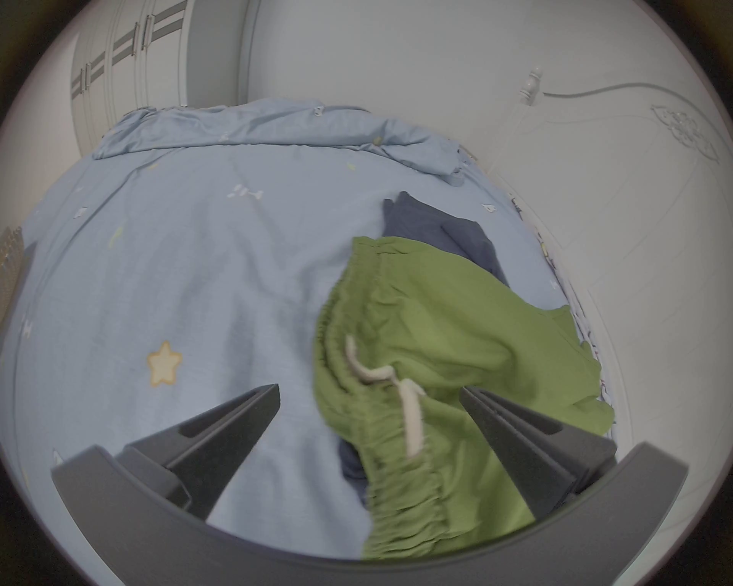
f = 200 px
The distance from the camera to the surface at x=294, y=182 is 276 millimeters.
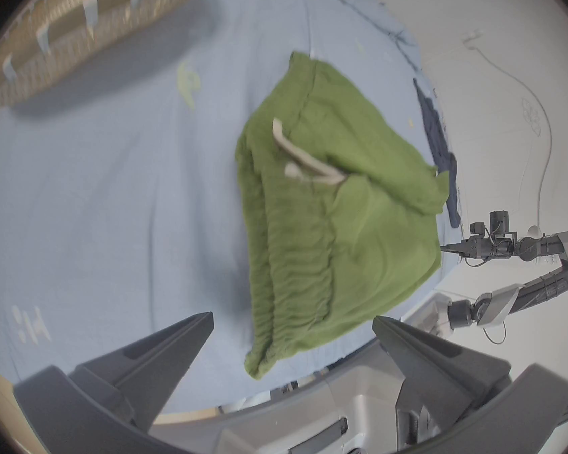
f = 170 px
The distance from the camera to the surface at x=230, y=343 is 118 millimeters.
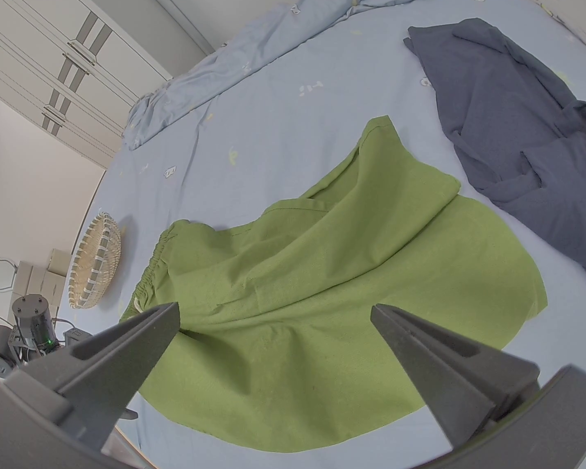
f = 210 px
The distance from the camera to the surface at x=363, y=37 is 337 millimeters.
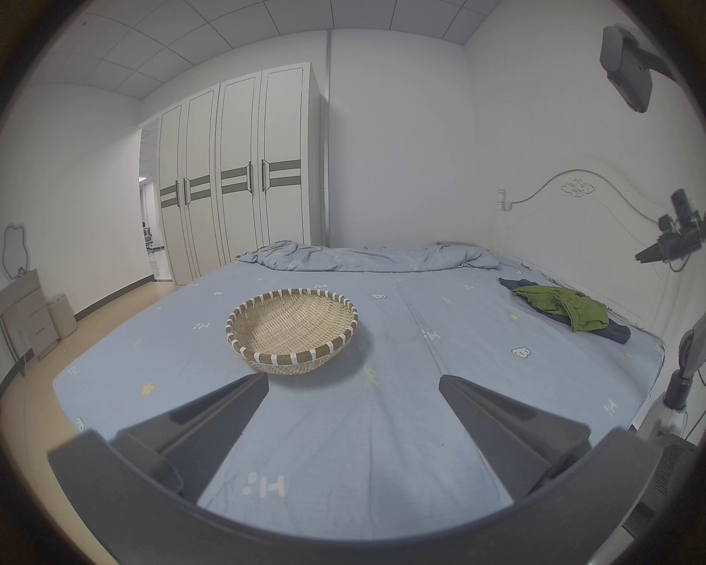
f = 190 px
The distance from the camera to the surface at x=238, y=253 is 1428 millimeters.
